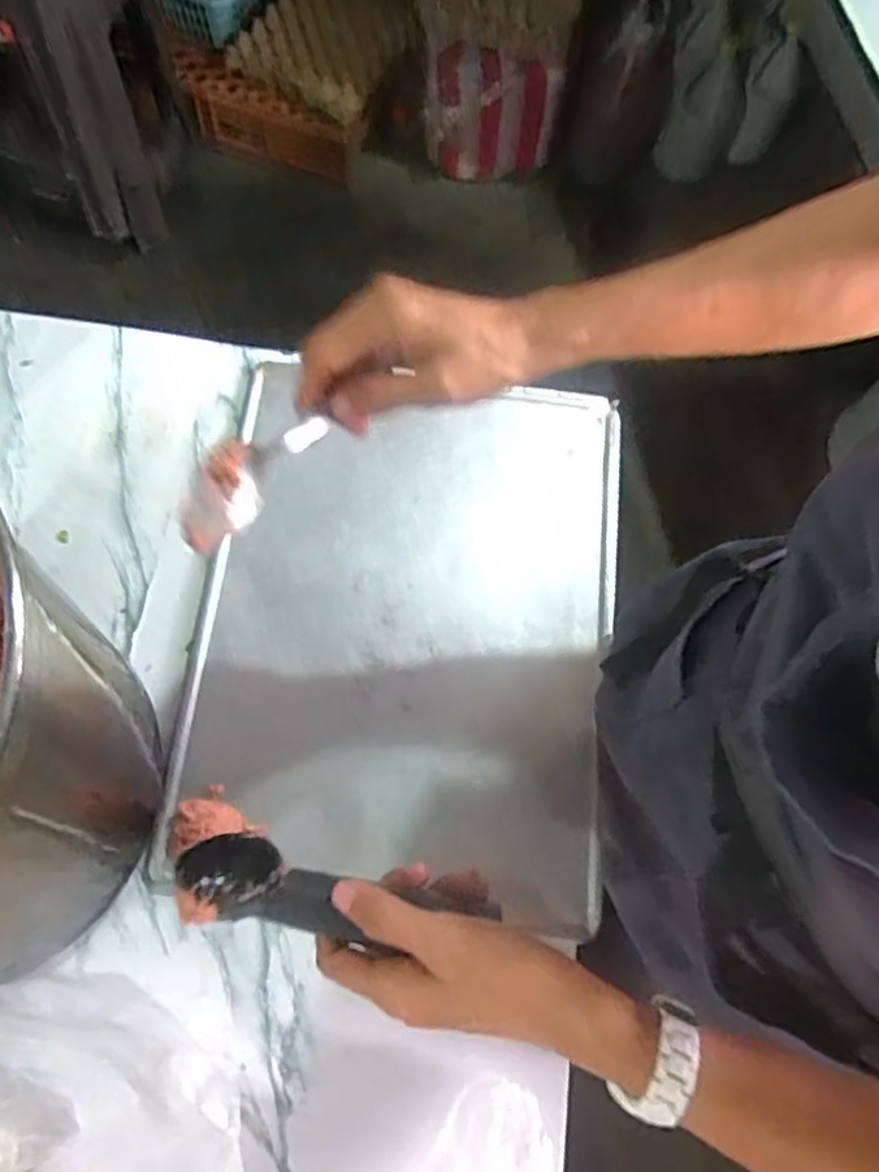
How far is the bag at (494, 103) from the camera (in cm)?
160.8
